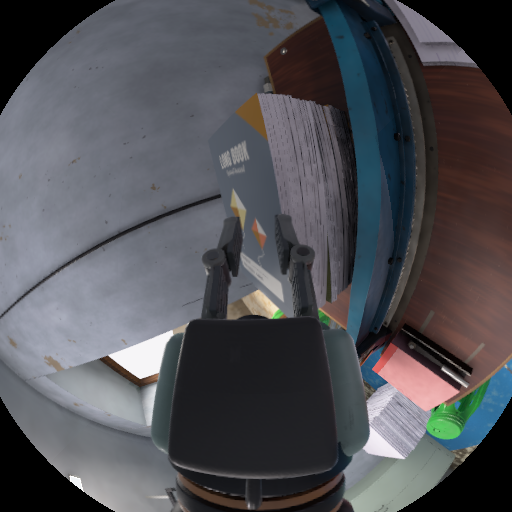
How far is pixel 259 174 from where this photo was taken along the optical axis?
0.183m

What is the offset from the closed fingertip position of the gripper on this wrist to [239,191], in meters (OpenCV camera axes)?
(-0.026, -0.082, 0.114)

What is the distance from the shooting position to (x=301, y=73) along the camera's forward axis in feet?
0.735

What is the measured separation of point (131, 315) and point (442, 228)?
0.853 metres

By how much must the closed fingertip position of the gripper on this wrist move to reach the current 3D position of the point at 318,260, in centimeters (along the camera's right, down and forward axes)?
(8.4, 2.0, 9.6)

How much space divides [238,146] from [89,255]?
0.524 meters

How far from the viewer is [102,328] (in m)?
0.452

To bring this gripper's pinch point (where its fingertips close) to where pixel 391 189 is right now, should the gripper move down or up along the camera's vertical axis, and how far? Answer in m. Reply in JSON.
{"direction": "up", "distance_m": 0.065}

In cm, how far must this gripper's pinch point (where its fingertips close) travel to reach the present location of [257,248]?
13.9

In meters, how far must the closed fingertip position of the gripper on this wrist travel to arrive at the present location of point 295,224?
0.073

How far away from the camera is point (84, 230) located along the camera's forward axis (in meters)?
0.329

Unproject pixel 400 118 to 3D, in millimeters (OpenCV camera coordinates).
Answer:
(181, -172, 117)

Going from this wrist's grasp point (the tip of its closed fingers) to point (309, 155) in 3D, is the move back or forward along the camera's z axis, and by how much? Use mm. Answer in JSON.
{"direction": "forward", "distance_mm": 33}

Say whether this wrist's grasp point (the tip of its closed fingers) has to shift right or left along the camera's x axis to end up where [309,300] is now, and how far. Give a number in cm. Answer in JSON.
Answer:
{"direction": "right", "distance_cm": 2.3}

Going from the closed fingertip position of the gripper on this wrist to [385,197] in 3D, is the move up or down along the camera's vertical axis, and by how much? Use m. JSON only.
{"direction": "up", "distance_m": 0.051}

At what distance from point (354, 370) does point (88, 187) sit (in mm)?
588

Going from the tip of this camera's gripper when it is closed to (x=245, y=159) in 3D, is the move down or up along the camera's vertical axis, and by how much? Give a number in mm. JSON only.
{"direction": "up", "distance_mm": 105}

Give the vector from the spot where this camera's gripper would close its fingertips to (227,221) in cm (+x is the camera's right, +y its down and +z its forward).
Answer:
(-2.4, -1.3, -0.3)

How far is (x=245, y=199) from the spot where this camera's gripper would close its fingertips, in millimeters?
127

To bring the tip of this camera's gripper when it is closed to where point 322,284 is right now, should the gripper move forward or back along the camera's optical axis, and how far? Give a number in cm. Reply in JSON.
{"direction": "forward", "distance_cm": 11.9}
